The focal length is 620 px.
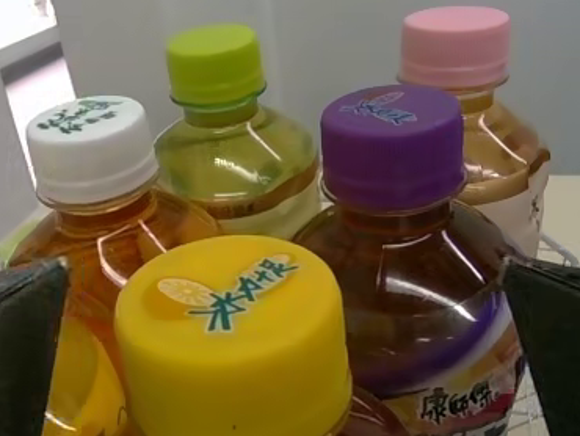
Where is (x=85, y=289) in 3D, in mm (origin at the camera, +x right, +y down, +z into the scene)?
(-50, 17, 146)

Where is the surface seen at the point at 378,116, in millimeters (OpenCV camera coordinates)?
(19, -22, 133)

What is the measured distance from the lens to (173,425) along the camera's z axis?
0.08 m

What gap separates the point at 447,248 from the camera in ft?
0.46

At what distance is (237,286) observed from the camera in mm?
92

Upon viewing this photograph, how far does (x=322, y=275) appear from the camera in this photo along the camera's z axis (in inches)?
3.70

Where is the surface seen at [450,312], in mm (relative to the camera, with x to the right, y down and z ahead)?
(34, 20, 135)

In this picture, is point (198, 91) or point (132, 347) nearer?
point (132, 347)

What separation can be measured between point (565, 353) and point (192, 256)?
57 mm

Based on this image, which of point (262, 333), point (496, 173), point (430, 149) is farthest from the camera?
point (496, 173)

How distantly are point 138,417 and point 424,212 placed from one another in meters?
0.08

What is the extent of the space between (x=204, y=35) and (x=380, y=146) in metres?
0.10

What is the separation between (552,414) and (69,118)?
0.12 m

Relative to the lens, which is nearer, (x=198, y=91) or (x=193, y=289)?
(x=193, y=289)

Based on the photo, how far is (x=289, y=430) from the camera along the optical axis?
84 mm

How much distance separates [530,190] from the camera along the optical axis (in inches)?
7.16

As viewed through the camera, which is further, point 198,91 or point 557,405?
point 198,91

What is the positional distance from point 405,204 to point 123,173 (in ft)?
0.22

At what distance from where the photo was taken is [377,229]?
14.0cm

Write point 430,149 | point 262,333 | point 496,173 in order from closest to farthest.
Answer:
1. point 262,333
2. point 430,149
3. point 496,173

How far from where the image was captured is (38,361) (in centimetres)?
8.1

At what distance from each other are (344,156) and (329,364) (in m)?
0.06

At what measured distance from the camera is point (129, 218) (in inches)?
6.11
